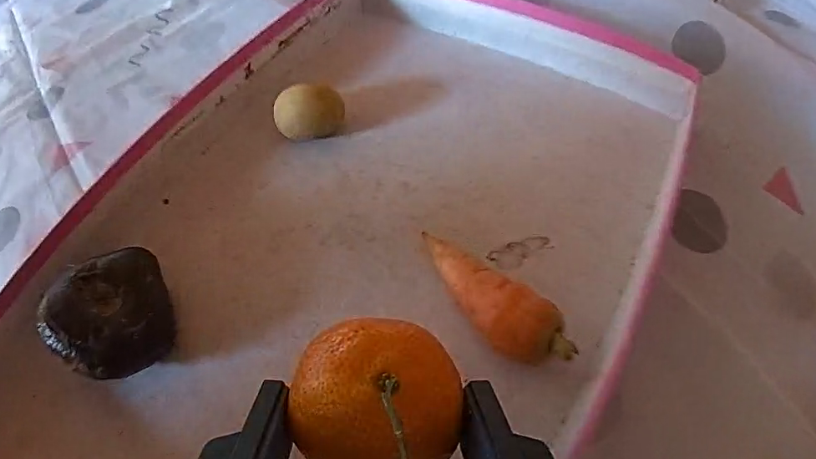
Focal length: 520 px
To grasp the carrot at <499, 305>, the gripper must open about 0.8 inches.
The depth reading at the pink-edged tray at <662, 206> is 6.3 inches.
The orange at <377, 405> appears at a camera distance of 3.9 inches.
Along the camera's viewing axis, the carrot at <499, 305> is 5.8 inches out.
